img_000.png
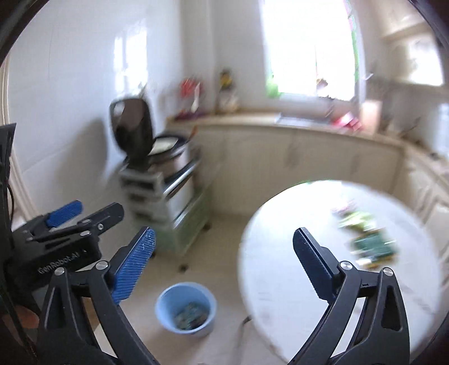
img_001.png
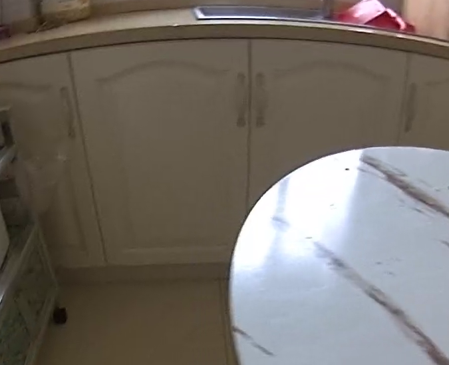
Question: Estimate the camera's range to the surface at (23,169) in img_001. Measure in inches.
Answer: 40 inches

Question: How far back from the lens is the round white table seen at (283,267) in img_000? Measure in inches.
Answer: 10 inches

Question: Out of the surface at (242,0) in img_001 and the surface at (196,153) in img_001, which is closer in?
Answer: the surface at (196,153) in img_001

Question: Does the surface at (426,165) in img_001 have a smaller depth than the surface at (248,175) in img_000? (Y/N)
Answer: Y

